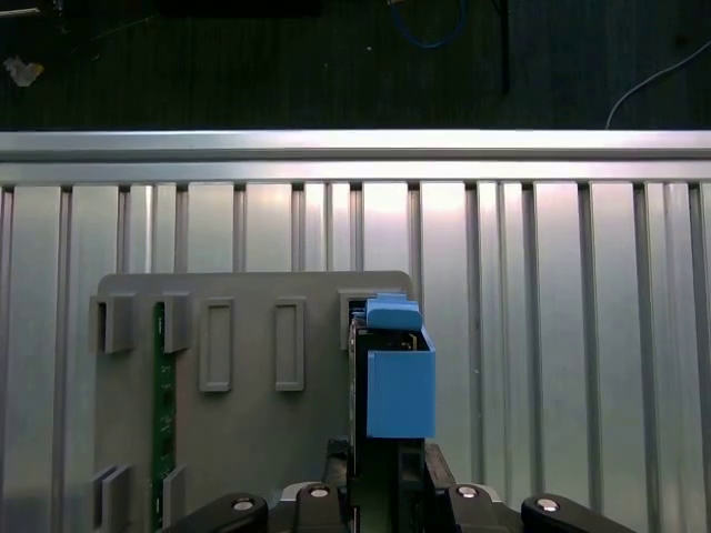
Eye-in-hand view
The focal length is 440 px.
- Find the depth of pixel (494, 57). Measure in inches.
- 45.2 in or so.
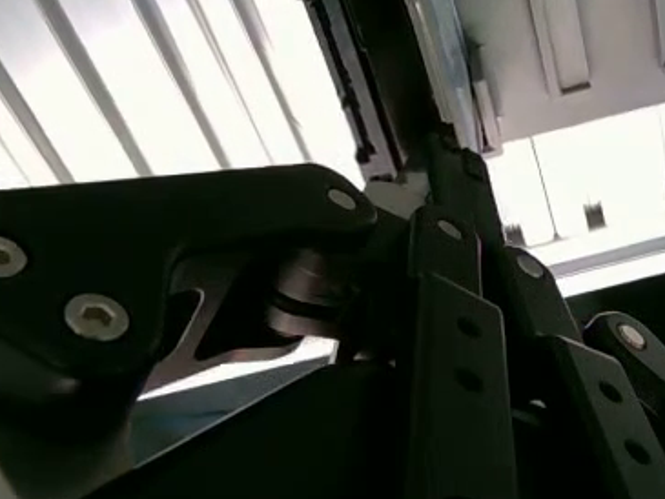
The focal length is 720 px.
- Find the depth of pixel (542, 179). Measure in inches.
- 13.2 in or so.
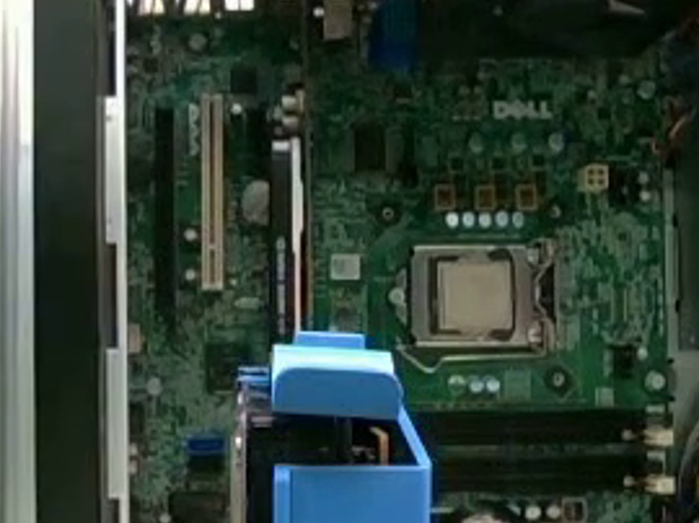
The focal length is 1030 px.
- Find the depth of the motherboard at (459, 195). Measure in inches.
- 18.3 in or so.
